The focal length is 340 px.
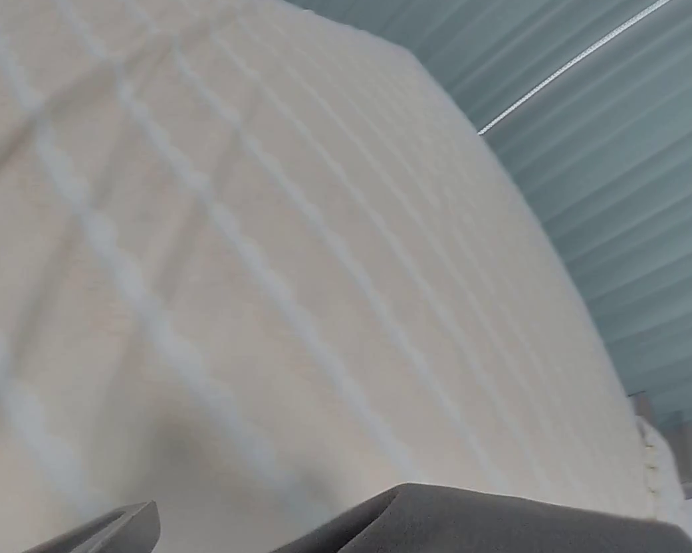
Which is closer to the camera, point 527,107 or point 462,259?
point 462,259

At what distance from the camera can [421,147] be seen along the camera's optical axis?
0.543m

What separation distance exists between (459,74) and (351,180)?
1162 millimetres

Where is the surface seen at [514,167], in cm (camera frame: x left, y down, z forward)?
(-62.7, -42.1, 123.5)

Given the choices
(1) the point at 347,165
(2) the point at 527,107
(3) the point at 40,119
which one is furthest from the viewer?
(2) the point at 527,107

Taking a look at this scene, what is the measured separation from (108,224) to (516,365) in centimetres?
44.2

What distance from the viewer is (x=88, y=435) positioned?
109 mm

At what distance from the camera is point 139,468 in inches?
4.57

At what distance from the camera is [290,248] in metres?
0.241

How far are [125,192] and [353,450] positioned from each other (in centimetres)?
20.6

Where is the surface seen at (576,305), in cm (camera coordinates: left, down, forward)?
(-62.8, 5.7, 85.1)

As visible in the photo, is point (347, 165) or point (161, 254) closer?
point (161, 254)

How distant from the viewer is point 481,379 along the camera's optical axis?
328 millimetres

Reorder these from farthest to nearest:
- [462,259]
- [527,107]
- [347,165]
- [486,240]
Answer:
[527,107], [486,240], [462,259], [347,165]

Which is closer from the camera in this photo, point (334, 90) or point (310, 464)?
point (310, 464)

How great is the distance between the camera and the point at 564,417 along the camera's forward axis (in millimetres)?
455

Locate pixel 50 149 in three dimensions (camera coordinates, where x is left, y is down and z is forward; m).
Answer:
(0.167, -0.083, 0.157)

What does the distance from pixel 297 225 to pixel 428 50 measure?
1.316 metres

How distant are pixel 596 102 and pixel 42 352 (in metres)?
1.470

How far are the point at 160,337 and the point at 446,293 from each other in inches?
11.16

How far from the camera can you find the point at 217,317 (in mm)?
178

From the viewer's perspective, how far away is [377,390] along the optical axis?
22.8cm

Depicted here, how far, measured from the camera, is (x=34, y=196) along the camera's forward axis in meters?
0.140
